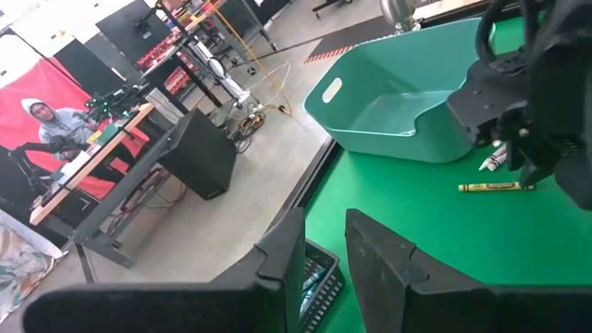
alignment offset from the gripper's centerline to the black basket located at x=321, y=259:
Right 1in / down 8in.
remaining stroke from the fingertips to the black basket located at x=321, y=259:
9in.
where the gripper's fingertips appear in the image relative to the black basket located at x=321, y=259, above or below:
Above.
